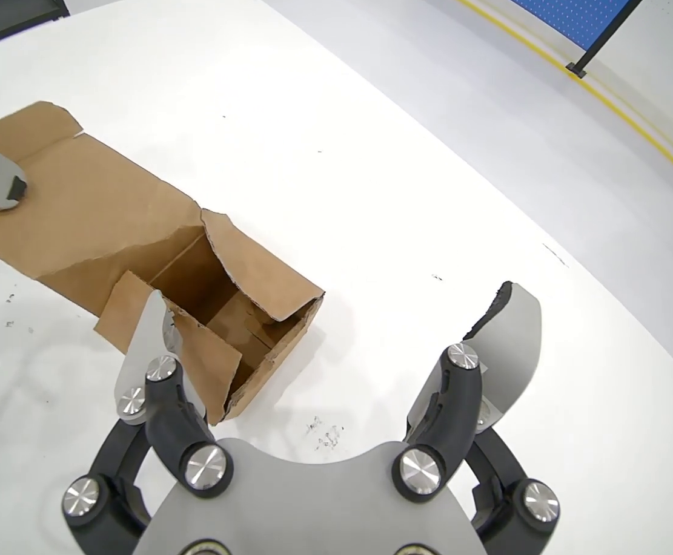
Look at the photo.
1. Tell me: point (484,223) or point (516,312), which is nearer the camera?
point (516,312)
2. Report the depth value at point (492,223). (Unit: m)
0.311
3. Report the depth value at point (498,196). (Unit: m)
0.327
4. How far does point (435,397) sit from point (379,327) in m?
0.171
5. What distance is point (379,327) from the camera at in m?
0.245
